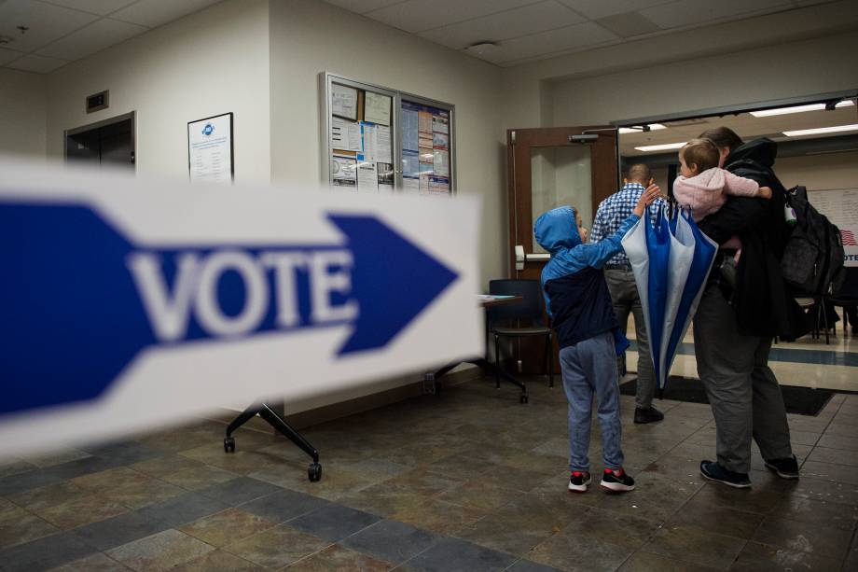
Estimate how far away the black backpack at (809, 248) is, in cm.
202.0
